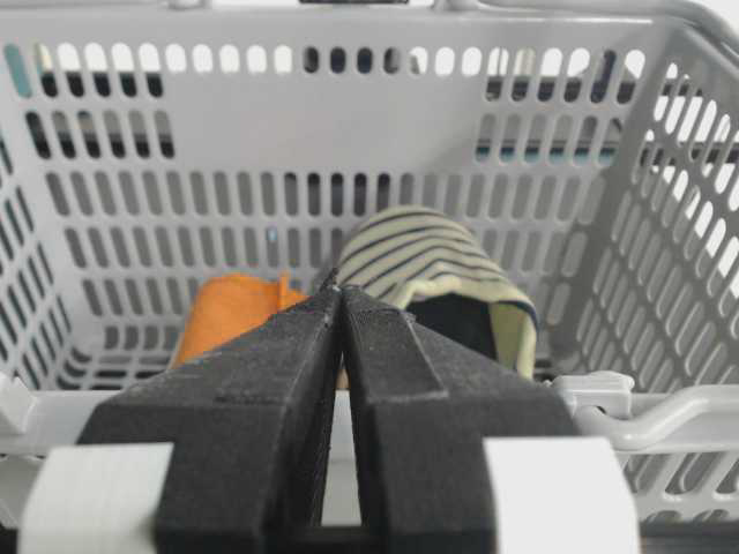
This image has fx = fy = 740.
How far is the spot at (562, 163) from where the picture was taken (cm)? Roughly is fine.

The range from the camera to the spot at (562, 163) is 45 cm.

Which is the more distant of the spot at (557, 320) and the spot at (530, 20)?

Of the spot at (557, 320) and the spot at (530, 20), the one sitting further away is the spot at (557, 320).

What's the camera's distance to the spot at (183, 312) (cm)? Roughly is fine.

The distance between the lens and the spot at (183, 312) is 51 cm.

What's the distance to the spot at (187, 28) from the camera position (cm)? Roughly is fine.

The camera's distance to the spot at (187, 28) comes out to 37 cm.

